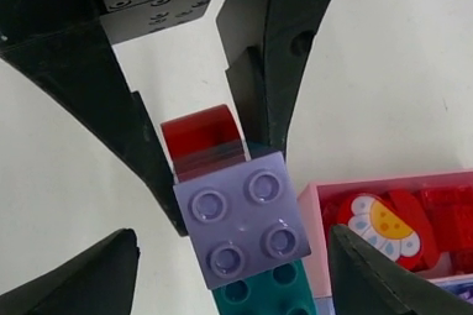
(1) How far is the teal brick at [264, 308] from where the picture was taken in meters? Roughly is fine.
Solution: It's 0.16 m away.
(2) How far is the teal brick at [264, 308] displaced sideways from the gripper fingers in meters? Roughly is fine.
Solution: 0.01 m to the right, approximately.
